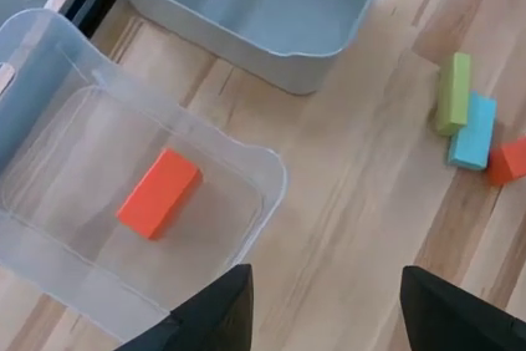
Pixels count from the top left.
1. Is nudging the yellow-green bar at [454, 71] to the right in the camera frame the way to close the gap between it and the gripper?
No.
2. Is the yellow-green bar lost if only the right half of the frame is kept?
No.
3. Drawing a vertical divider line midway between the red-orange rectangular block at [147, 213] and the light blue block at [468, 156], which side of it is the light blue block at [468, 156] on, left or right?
Right.
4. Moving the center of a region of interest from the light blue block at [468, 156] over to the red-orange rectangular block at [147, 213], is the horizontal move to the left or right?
Left.
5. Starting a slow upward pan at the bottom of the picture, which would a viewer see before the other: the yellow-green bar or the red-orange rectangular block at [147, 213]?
The red-orange rectangular block.
